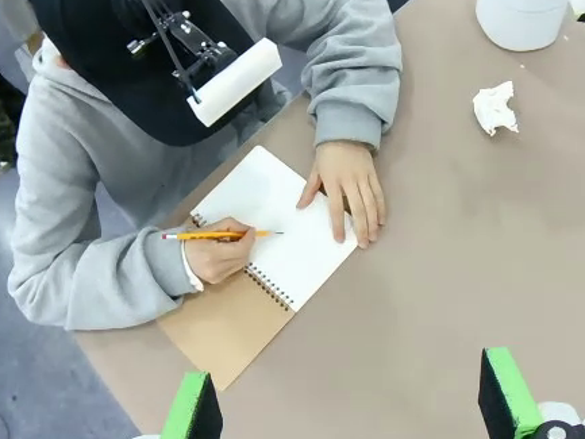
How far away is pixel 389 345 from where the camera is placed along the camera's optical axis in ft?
1.873

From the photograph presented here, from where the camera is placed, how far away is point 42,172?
1.971 feet

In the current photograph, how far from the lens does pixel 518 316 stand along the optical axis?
0.548m

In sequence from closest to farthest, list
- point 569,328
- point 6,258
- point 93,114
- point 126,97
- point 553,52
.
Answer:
point 126,97, point 569,328, point 93,114, point 553,52, point 6,258

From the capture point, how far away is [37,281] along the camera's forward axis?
61.8cm

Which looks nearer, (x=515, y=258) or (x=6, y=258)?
(x=515, y=258)

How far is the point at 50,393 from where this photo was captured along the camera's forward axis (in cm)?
155.5

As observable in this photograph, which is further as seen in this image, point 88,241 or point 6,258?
point 6,258

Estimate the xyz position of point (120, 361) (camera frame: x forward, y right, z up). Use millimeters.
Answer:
(633, -239, -196)

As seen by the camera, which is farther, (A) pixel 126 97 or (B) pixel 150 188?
(B) pixel 150 188

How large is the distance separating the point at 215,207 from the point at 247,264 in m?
0.099

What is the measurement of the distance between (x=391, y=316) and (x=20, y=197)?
524 millimetres

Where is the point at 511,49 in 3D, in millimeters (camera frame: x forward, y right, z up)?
(673, 337, 264)

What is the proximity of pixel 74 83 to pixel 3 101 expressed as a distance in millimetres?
1513

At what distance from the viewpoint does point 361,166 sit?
615 millimetres

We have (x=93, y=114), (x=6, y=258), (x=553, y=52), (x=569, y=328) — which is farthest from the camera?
(x=6, y=258)

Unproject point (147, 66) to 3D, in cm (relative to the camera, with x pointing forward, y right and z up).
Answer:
(46.7, -14.8, 15.5)

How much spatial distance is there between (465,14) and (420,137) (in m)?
0.252

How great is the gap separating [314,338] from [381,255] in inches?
5.28

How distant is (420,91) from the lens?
681mm

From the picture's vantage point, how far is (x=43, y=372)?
1591mm

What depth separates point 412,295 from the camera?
58.6 cm

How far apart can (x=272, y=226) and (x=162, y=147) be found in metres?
0.205
